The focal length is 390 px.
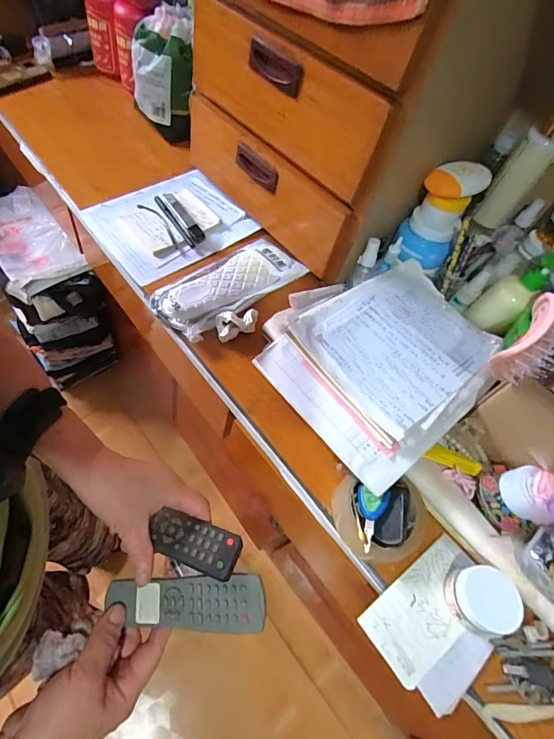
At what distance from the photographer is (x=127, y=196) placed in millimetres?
715

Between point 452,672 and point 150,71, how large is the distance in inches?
41.97

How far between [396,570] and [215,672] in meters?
0.841

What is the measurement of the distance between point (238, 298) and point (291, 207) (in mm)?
212

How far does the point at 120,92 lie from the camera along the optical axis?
3.217ft

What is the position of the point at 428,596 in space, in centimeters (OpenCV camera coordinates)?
(15.1, 23.8, 45.3)

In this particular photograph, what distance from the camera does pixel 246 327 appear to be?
0.576m

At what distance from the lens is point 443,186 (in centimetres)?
56.2

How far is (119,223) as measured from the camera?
0.672 m

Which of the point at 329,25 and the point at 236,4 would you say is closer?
the point at 329,25

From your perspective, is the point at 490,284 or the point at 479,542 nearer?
the point at 479,542

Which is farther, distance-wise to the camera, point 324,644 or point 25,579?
point 324,644

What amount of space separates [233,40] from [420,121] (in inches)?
12.70

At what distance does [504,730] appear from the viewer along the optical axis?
1.354ft

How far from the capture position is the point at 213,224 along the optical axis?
705 mm

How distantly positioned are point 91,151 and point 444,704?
1058 millimetres

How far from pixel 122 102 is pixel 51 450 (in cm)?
101.6

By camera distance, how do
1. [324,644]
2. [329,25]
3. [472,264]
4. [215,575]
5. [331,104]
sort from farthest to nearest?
[324,644]
[472,264]
[331,104]
[329,25]
[215,575]

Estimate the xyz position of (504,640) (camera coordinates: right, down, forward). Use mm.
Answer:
(220, 271, 447)

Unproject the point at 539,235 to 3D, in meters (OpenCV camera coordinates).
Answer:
(0.391, -0.212, 0.664)

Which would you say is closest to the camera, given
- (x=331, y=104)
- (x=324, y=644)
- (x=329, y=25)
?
(x=329, y=25)

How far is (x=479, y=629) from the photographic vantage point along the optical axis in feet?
1.404

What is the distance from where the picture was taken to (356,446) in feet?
1.545
